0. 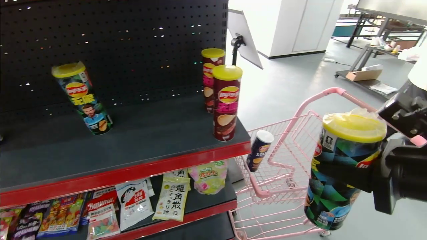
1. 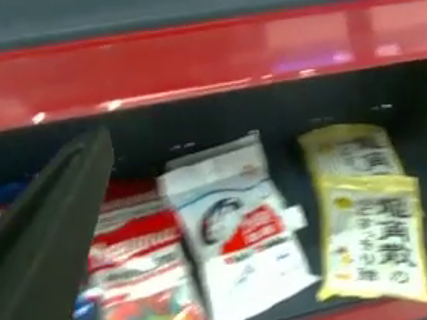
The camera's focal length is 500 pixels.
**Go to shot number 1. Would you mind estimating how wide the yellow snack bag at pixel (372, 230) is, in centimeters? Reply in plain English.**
Somewhere near 12.7 centimeters.

